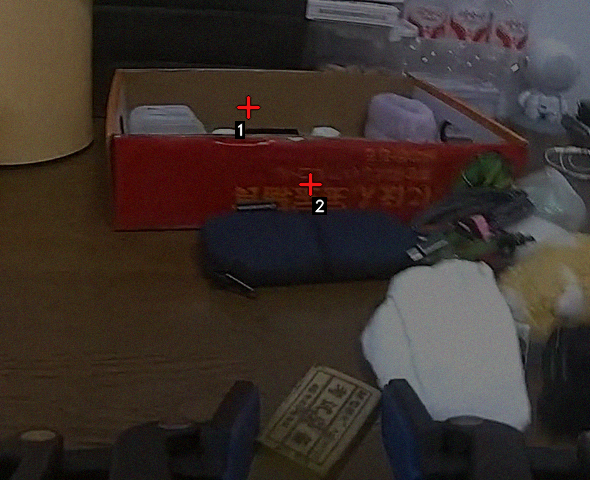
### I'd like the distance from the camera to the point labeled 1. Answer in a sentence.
The depth at the point labeled 1 is 0.649 m.

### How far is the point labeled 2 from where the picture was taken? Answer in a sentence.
Measured from the camera, the point labeled 2 is 0.458 m away.

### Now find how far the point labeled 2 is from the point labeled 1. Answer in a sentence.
The Euclidean distance from the point labeled 1 to the point labeled 2 measures 0.223 m.

